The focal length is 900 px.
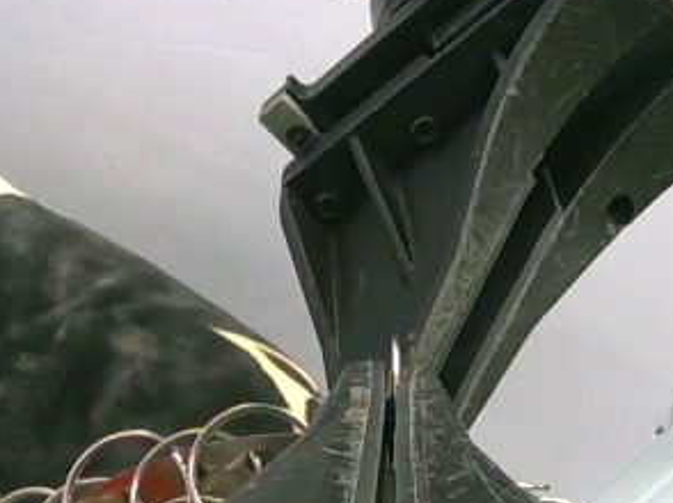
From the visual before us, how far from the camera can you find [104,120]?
725mm

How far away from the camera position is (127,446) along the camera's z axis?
0.448 metres

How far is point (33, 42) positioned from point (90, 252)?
265 mm

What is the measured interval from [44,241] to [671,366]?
19.95 inches

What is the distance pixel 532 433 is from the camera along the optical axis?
75.3cm

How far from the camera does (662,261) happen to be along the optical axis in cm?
71.6

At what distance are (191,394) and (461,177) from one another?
307 millimetres

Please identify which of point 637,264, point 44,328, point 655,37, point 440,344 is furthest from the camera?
point 637,264

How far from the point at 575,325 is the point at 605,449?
0.379 ft

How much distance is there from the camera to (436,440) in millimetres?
105

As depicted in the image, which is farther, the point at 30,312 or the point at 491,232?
the point at 30,312

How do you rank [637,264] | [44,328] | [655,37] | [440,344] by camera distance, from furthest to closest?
1. [637,264]
2. [44,328]
3. [655,37]
4. [440,344]

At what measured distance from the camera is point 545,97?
0.188m

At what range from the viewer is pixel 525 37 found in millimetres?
187

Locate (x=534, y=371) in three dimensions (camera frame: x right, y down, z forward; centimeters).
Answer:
(16.6, 10.1, 74.1)

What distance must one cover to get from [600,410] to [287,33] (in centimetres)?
40.3

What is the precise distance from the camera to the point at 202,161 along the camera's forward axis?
2.380 feet

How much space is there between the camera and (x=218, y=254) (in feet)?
2.426

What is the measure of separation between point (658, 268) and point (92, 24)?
0.488 metres

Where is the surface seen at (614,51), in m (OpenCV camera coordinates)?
(0.060, -0.043, 0.192)

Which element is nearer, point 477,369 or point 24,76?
point 477,369

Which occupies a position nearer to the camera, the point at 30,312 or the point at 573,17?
the point at 573,17

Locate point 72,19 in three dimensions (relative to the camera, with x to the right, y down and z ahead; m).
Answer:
(-0.203, -0.179, 0.712)
